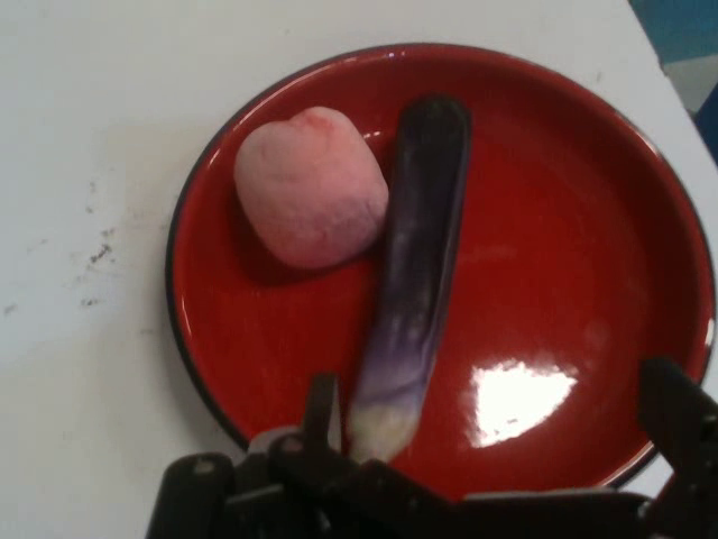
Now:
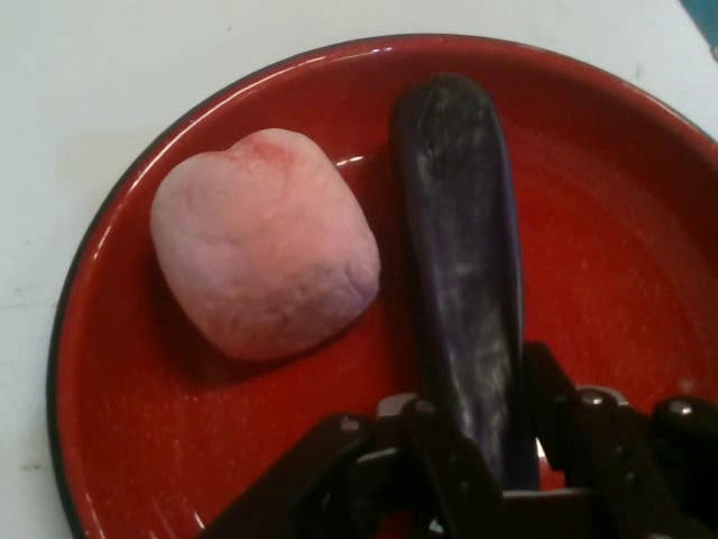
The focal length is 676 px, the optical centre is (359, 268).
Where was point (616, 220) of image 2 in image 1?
[567, 185]
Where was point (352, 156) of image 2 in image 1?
[375, 132]
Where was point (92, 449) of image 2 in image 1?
[195, 314]
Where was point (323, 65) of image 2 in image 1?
[356, 64]
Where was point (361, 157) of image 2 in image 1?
[382, 133]
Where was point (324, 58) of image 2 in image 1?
[357, 59]
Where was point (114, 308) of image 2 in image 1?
[207, 227]
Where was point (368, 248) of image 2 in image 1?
[382, 192]
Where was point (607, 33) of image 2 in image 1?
[578, 43]
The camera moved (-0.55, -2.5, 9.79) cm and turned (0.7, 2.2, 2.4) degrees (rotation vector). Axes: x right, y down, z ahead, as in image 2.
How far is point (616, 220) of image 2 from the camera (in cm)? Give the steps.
In image 1: (567, 185)
Lens distortion: small
With the camera's turn undone = (567, 185) rotated by (-0.7, -2.2, -2.4) degrees = (535, 186)
Parallax in x = 535 - 616 = -81 px
Pixels from centre = 535 - 359 = 176 px
Depth = (focal length * move right - pixels from centre * move ahead) / parallax = (676 * (-0.55) - 176 * 9.79) / (-81) = (-371.8 - 1723.04) / (-81) = -2094.84 / (-81) = 25.9 cm
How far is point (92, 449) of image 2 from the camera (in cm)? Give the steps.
In image 1: (195, 314)
Lens distortion: small
With the camera's turn undone = (195, 314) rotated by (-0.7, -2.2, -2.4) degrees = (169, 330)
Parallax in y = 330 - 449 = -119 px
Pixels from centre = 330 - 268 = 62 px
Depth = (focal length * move down - pixels from centre * move ahead) / parallax = (676 * (-2.5) - 62 * 9.79) / (-119) = (-1690 - 606.98) / (-119) = -2296.98 / (-119) = 19.3 cm
